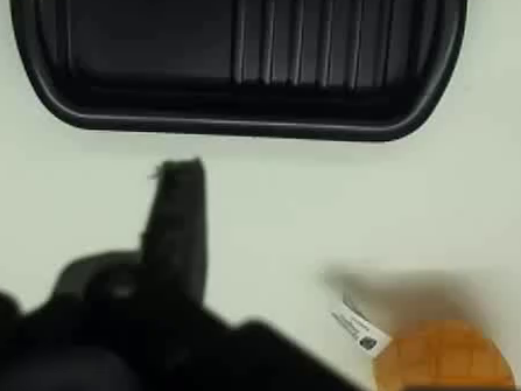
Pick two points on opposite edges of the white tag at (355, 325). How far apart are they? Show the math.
Physical size ≈ 4.4 cm
Endpoints: (332, 305), (382, 349)
Apparent size = √((382 - 332)² + (349 - 305)²) = 67 px
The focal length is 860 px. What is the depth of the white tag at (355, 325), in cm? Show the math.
Distance from the camera = focal length × physical size / apparent size = 860 × 4.4 / 67 = 56.5 cm
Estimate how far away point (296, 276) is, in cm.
56.7
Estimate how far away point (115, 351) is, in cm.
10.6
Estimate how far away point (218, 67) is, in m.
0.520
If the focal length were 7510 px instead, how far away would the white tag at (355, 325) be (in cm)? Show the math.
Distance from the camera = focal length × physical size / apparent size = 7510 × 4.4 / 67 = 493.2 cm
